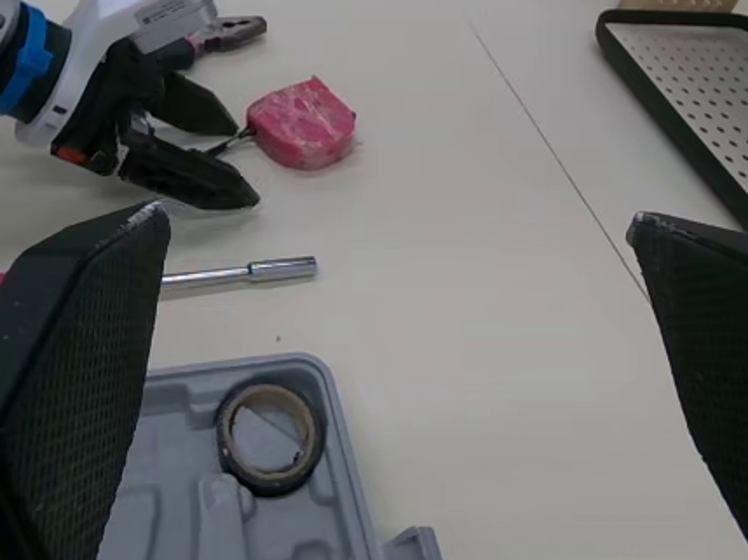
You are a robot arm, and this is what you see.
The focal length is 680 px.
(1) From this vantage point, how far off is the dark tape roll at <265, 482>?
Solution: Maybe 0.250 meters.
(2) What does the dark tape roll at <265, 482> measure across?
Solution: I'd put it at 0.044 meters.
